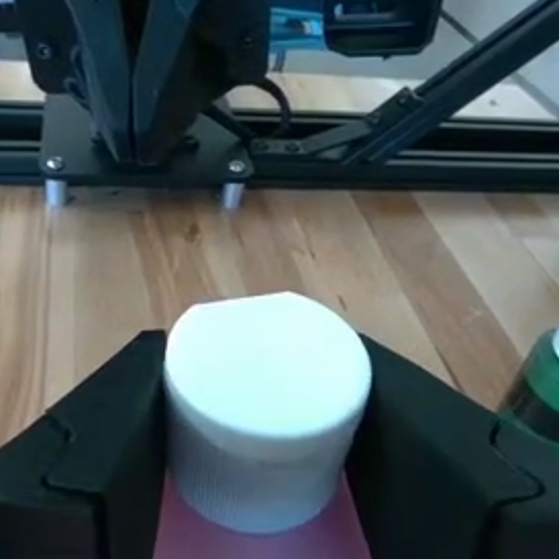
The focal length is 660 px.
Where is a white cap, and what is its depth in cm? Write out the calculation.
Location: (268, 364)
Edges: (268, 296), (268, 531)
Apparent size = 531 - 296 = 235 px
True size ≈ 3.1 cm
Depth = focal length · true size / apparent size = 660 · 3.1 / 235 = 8.7 cm
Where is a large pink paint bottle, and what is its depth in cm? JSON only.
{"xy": [260, 553], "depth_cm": 8.8}
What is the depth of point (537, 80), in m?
2.678
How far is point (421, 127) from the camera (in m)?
0.415
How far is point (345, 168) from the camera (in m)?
0.429
